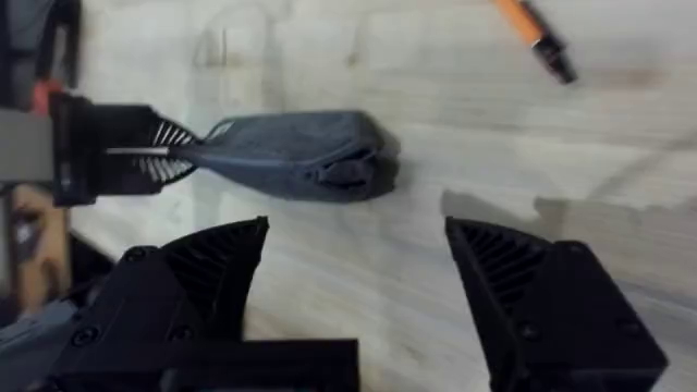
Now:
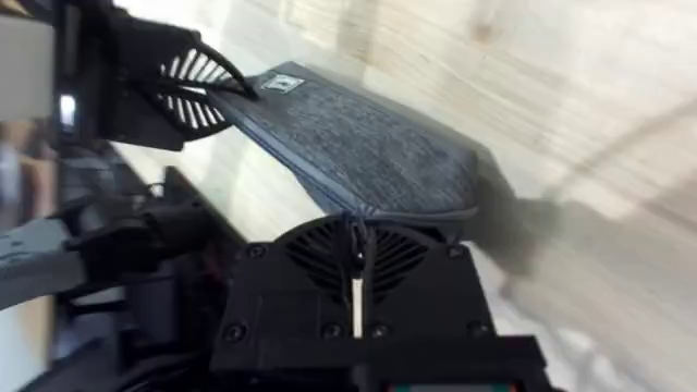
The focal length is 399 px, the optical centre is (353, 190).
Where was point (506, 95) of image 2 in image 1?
[376, 94]
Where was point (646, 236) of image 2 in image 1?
[491, 152]
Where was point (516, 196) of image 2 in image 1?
[406, 162]
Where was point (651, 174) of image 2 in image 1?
[476, 108]
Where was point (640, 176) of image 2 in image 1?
[470, 112]
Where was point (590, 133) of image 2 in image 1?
[432, 97]
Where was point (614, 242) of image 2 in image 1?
[475, 166]
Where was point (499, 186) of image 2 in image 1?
[393, 160]
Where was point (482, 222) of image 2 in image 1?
[392, 193]
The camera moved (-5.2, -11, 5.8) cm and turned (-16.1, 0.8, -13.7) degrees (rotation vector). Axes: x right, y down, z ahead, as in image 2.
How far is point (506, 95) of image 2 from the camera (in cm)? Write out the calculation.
Match in image 1: (376, 94)
Lens distortion: small
Without the rotation = (376, 94) rotated by (16.1, -0.8, 13.7) degrees = (412, -27)
Parallax in y = -27 - 95 = -122 px
Pixels from centre = -27 - 190 = -217 px
Depth = (focal length * move down - pixels from centre * move ahead) / parallax = (399 * (-11) - (-217) * 5.8) / (-122) = (-4389 - (-1258.6)) / (-122) = -3130.4 / (-122) = 25.7 cm
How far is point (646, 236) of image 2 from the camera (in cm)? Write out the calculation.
Match in image 1: (491, 152)
Lens distortion: small
Without the rotation = (491, 152) rotated by (16.1, -0.8, 13.7) degrees = (512, 70)
Parallax in y = 70 - 236 = -166 px
Pixels from centre = 70 - 190 = -120 px
Depth = (focal length * move down - pixels from centre * move ahead) / parallax = (399 * (-11) - (-120) * 5.8) / (-166) = (-4389 - (-696)) / (-166) = -3693 / (-166) = 22.2 cm
